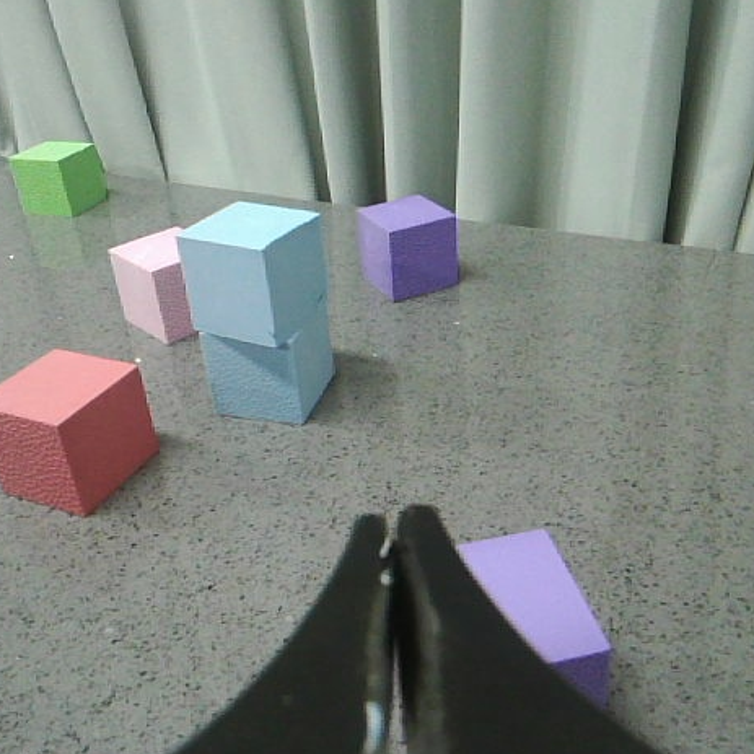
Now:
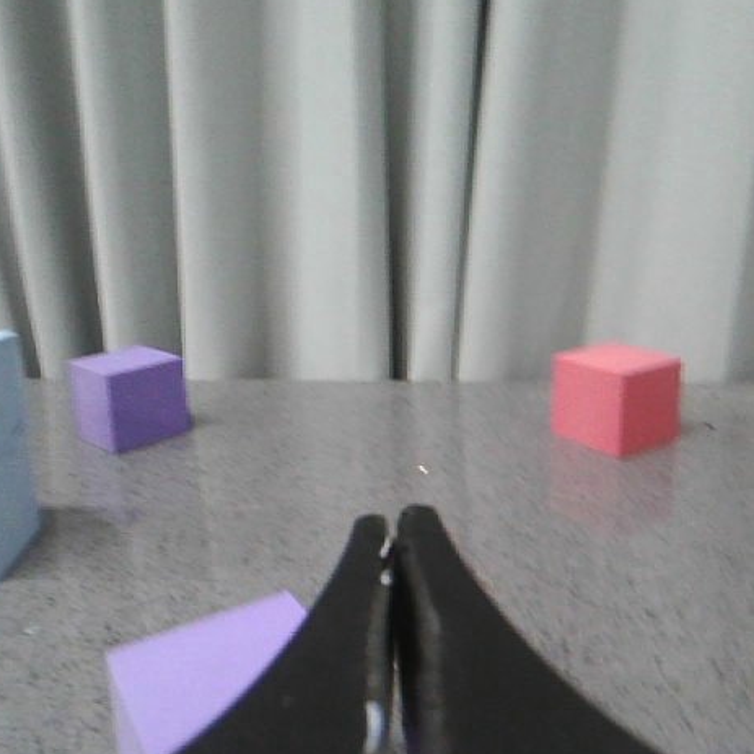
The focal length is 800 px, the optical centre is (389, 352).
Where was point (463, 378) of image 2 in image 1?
[744, 249]
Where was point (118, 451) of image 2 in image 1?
[396, 300]
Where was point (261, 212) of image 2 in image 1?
[549, 50]
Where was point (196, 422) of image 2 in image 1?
[465, 275]
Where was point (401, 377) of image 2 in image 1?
[675, 235]
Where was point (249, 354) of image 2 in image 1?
[519, 197]
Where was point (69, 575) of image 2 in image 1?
[358, 428]
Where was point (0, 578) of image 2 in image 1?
[306, 421]
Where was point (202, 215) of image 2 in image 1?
[489, 54]
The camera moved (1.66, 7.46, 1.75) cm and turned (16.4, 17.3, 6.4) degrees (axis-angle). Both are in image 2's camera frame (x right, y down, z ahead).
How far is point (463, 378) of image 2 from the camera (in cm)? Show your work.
Same point in image 1: (744, 249)
Lens distortion: small
With the camera's turn undone = (744, 249) rotated by (-16.4, -17.3, -6.4) degrees = (481, 457)
Disparity in y = 457 − 378 = 79 px
Pixels from centre = 457 − 352 = 105 px
Depth = (focal length × move down − pixels from centre × move ahead) ÷ disparity = (800 × 7.46 − 105 × 1.75) ÷ 79 = (5968 − 183.75) ÷ 79 = 5784.25 ÷ 79 = 73.2 cm
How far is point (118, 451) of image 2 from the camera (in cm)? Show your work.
Same point in image 1: (396, 300)
Lens distortion: small
With the camera's turn undone = (396, 300) rotated by (-16.4, -17.3, -6.4) degrees = (151, 550)
Disparity in y = 550 − 451 = 99 px
Pixels from centre = 550 − 352 = 198 px
Depth = (focal length × move down − pixels from centre × move ahead) ÷ disparity = (800 × 7.46 − 198 × 1.75) ÷ 99 = (5968 − 346.5) ÷ 99 = 5621.5 ÷ 99 = 56.8 cm
